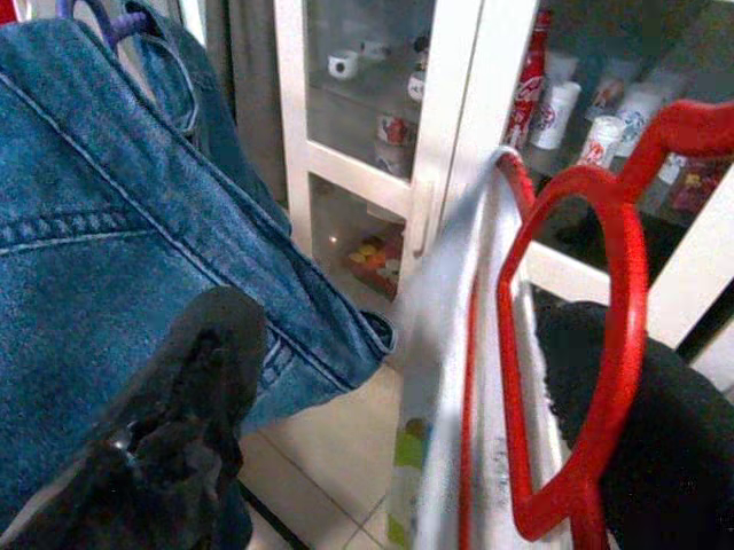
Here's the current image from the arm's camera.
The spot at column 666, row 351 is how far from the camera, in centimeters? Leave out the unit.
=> 7.1
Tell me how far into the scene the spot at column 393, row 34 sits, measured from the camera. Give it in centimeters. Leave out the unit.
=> 85.9
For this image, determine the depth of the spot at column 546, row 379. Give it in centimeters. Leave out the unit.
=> 9.4
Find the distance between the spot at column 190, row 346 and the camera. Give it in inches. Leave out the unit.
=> 2.9
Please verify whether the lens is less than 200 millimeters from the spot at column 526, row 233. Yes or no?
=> yes
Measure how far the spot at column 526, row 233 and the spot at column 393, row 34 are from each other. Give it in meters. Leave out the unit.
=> 0.861
